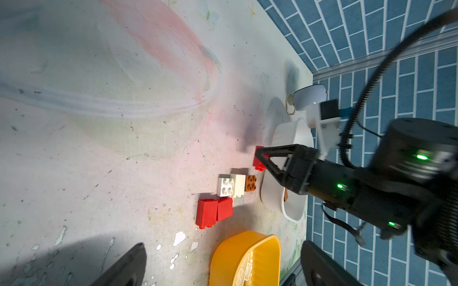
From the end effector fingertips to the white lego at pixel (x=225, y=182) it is 20.0cm.
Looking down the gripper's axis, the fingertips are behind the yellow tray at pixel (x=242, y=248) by 11.7cm.
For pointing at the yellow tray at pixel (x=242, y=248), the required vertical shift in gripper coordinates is down.
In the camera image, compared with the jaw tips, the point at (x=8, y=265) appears lower.
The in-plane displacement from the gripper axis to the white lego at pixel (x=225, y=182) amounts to 0.6cm to the right and 8.4cm down.
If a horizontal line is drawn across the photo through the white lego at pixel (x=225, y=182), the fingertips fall below it.
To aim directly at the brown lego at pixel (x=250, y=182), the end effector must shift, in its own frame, down.
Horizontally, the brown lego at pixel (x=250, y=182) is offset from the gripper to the right.
